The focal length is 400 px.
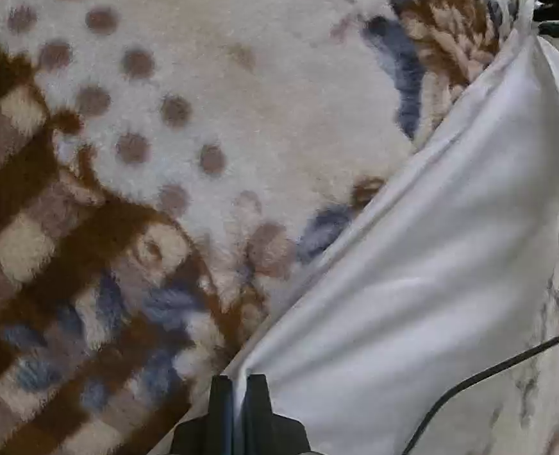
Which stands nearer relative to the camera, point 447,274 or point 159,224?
point 159,224

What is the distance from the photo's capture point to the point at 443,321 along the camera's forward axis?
20.3cm

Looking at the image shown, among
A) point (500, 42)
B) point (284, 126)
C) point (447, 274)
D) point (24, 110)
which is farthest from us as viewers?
point (500, 42)

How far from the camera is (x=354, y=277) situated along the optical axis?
0.536ft

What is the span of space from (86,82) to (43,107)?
0.016m

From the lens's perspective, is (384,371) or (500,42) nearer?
(384,371)

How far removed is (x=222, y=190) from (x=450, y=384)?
0.596 feet

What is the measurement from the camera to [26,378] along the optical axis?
102 mm

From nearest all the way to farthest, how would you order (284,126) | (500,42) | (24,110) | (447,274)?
(24,110), (284,126), (447,274), (500,42)

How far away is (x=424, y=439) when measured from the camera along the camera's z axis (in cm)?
20.4

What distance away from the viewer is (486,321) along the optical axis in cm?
23.0

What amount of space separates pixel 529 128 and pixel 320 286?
235 mm

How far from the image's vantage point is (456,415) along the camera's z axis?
0.223m

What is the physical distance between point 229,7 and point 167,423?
6.41 inches

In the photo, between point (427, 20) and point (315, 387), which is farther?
point (427, 20)

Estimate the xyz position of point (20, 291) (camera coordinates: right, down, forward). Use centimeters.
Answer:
(-8.0, 1.8, 10.2)

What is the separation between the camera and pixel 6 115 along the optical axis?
99 mm

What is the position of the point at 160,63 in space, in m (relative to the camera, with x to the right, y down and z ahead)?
(-0.039, -0.059, 0.125)

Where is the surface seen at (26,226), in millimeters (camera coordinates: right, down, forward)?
(-77, -3, 104)

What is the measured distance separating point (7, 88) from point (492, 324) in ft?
0.953

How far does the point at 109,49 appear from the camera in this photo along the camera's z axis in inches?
4.55

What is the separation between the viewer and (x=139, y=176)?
0.403 feet

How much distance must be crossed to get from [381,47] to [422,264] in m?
0.112
